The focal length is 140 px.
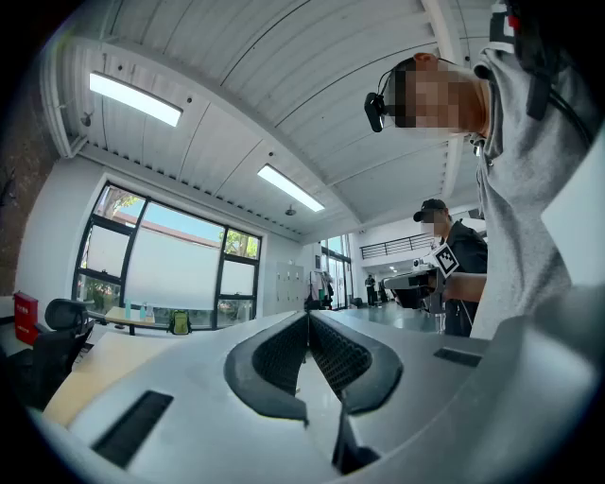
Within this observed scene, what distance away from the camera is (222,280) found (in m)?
2.724

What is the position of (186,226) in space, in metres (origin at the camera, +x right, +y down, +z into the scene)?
(-2.367, -0.342, 2.336)

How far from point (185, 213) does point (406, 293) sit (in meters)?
3.406

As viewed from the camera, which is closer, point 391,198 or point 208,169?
point 208,169

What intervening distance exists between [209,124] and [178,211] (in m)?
1.880

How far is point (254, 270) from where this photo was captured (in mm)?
3390

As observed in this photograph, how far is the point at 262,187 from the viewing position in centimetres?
234.7

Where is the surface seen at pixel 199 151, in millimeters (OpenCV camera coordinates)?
(-1469, -1273, 1500)

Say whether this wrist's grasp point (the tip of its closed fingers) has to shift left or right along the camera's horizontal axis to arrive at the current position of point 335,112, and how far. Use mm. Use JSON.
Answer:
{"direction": "right", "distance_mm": 295}

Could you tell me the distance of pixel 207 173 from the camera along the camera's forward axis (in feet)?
6.236

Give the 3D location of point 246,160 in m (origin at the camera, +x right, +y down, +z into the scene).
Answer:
(-0.846, -1.179, 1.761)

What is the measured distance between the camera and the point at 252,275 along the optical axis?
3319 mm

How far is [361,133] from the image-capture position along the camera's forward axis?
4.547 feet

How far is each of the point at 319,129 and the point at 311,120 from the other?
14.7 cm

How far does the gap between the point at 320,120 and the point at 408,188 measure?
6.633 ft

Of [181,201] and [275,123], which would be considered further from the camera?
[181,201]

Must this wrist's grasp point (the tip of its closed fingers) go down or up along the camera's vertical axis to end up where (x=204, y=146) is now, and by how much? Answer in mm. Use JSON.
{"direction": "up", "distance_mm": 1348}

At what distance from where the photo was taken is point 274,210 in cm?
308.4

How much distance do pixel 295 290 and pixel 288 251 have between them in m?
1.199

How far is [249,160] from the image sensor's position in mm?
1768

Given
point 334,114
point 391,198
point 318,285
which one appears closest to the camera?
point 334,114

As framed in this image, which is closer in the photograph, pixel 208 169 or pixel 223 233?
pixel 208 169

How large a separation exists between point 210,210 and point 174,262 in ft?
3.960

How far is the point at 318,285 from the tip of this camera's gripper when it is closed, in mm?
4192

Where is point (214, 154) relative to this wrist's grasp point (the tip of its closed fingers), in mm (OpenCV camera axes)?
(-1286, -1292, 1480)

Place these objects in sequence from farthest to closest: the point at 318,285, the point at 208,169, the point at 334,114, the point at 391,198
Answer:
the point at 318,285 → the point at 391,198 → the point at 208,169 → the point at 334,114

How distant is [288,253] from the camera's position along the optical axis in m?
4.047
